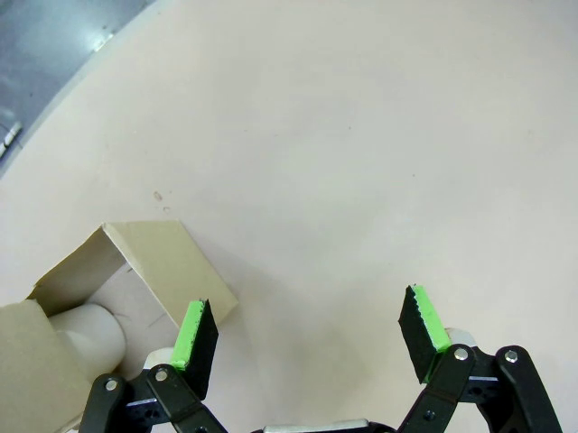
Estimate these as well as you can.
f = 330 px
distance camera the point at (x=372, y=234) 23.2cm
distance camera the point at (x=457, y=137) 22.5cm
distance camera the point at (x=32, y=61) 143.3cm
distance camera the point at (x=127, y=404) 8.1cm
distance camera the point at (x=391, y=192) 23.2cm
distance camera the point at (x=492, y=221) 21.8cm
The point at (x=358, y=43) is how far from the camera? 24.1cm
